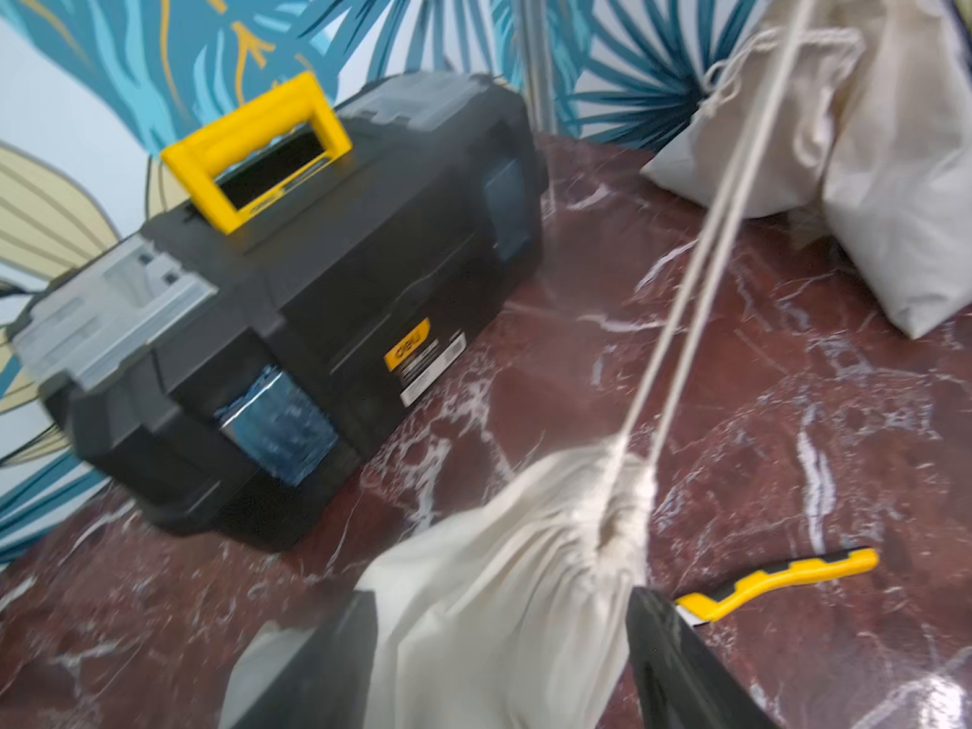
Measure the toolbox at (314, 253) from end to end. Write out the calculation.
Real span ≈ 38.8 cm
Opposite edges: (113, 477), (474, 76)
Span in pixels = √((474 - 113)² + (477 - 76)²) = 540 px
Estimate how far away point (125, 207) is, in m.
0.366
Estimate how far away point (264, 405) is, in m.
0.258
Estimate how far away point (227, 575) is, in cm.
33.9
